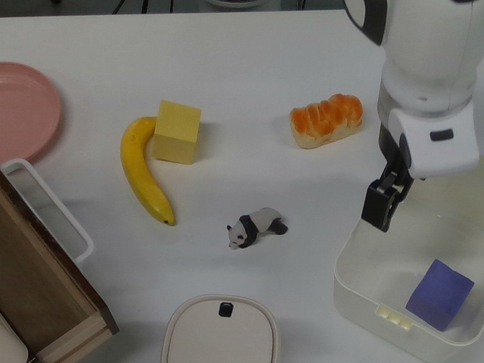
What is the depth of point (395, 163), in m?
0.680
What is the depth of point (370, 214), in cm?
72.7
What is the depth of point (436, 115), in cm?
59.0
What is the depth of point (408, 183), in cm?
71.4
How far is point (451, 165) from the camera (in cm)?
59.1
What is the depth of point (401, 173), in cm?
68.9
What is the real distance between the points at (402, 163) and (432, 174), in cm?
8.0
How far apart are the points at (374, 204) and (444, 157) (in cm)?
12.9
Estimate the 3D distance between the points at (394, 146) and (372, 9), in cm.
14.8
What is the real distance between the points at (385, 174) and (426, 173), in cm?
10.9
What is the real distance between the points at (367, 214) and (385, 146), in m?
0.088
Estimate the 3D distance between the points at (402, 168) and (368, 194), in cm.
4.6
